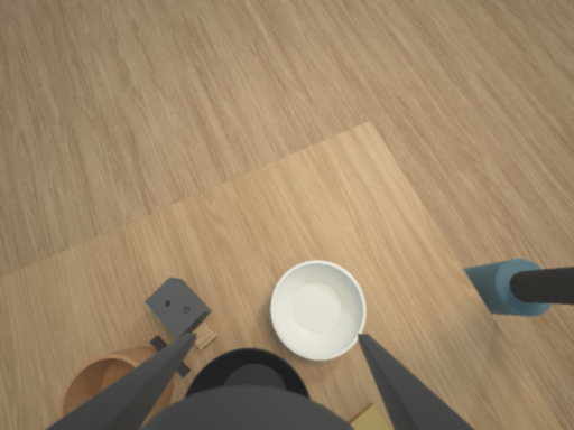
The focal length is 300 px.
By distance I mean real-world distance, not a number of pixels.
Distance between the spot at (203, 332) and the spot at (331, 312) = 20.0 centimetres
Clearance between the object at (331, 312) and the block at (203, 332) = 9.0 centimetres
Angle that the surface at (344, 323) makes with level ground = 35 degrees
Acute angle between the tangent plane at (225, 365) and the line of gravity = 26 degrees
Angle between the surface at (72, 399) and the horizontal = 90 degrees
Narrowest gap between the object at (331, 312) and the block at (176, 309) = 9.9 centimetres
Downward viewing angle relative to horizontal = 74 degrees
